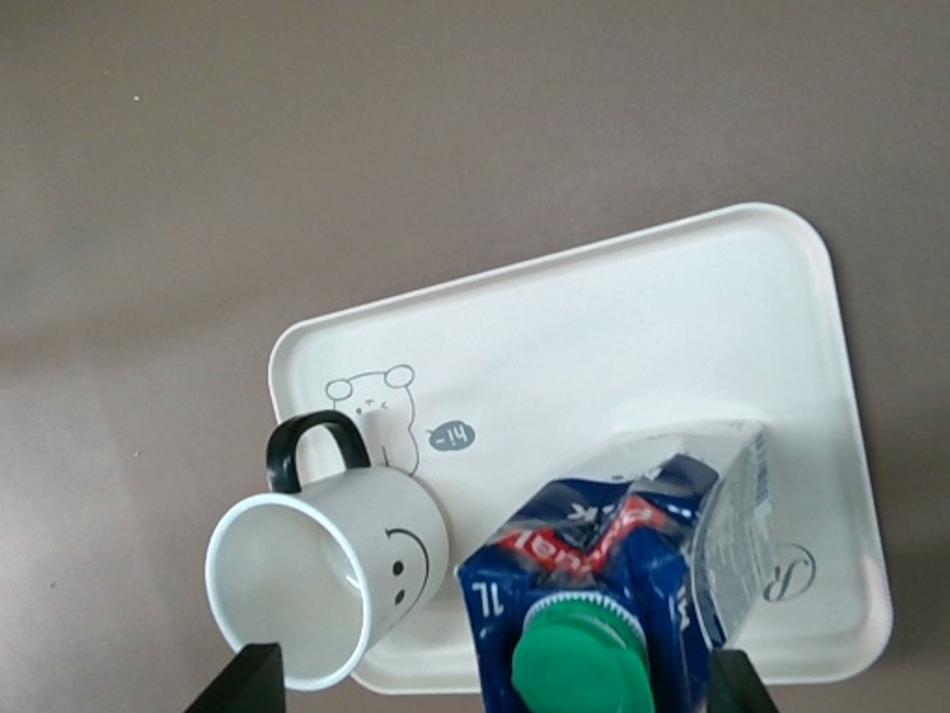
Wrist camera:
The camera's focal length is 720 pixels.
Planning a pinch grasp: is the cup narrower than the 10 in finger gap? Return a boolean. True
